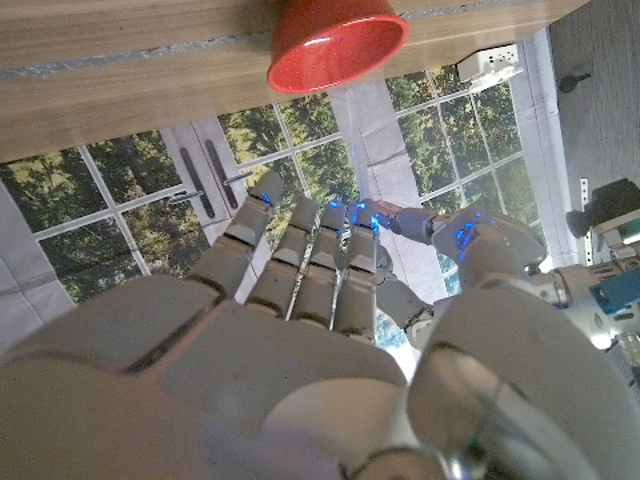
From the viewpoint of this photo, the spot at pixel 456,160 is 74cm away.
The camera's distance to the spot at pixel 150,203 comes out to 58cm.
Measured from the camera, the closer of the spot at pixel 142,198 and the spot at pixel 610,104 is the spot at pixel 142,198.
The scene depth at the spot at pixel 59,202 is 55cm.
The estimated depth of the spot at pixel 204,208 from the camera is 60cm.
